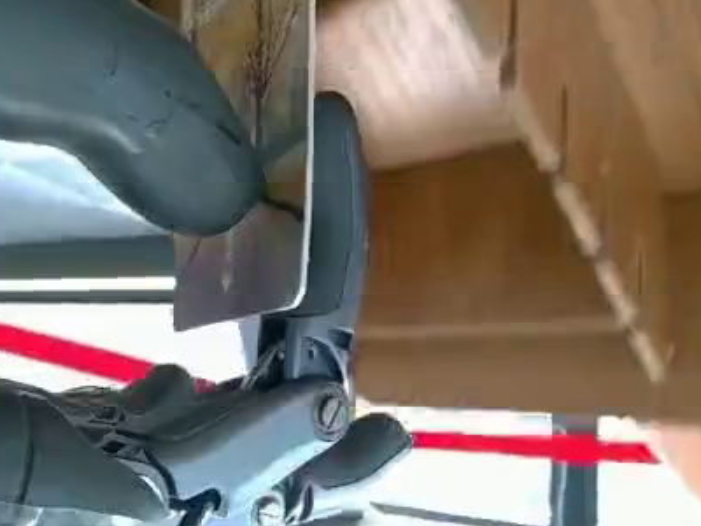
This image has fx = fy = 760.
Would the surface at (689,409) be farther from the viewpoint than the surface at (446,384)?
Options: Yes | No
No
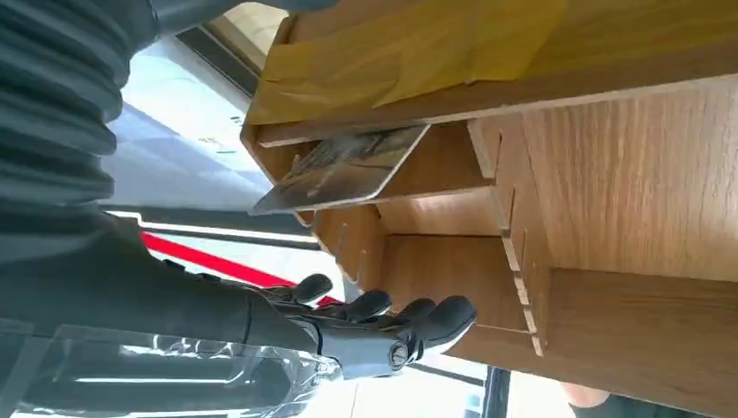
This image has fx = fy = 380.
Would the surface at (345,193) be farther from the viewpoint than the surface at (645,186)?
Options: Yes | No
No
